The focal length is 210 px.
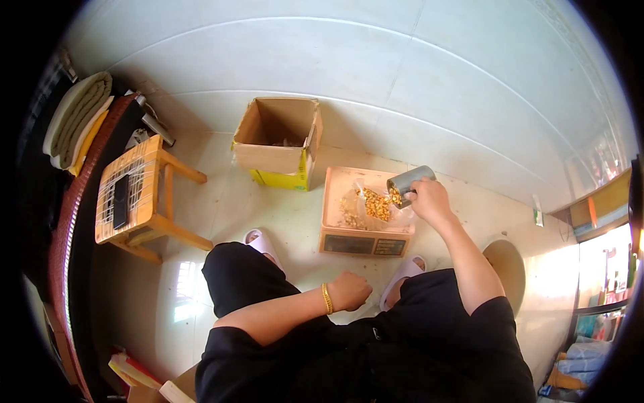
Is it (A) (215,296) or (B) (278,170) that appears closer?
(A) (215,296)

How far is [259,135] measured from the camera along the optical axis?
762 millimetres

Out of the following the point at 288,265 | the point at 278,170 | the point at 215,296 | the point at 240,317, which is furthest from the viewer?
the point at 288,265

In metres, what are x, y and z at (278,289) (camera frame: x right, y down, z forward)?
(-0.092, 0.152, 0.353)

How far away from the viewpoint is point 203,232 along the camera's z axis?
29.78 inches

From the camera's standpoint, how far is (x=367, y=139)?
0.824 m

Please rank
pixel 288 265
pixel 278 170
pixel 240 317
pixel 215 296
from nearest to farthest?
1. pixel 240 317
2. pixel 215 296
3. pixel 278 170
4. pixel 288 265

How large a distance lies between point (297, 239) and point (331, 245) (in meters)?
0.141

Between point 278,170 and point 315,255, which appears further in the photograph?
point 315,255

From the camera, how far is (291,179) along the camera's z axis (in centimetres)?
73.1

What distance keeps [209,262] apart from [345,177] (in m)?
0.549

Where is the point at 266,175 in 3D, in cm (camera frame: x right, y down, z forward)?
(-22.8, -11.6, 73.8)

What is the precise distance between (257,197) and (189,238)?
351mm

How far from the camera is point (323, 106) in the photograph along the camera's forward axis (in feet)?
2.173

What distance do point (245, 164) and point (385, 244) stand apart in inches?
21.88

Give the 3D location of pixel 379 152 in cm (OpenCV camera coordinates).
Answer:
(22.9, -24.6, 89.8)

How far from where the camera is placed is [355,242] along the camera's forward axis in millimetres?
717

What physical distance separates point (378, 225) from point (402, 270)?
21.8 cm

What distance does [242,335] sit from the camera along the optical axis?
0.808ft

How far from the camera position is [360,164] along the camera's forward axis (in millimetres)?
957

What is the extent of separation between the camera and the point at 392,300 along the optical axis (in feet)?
2.264

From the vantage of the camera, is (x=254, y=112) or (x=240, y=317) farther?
(x=254, y=112)

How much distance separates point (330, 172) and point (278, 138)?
0.281 meters
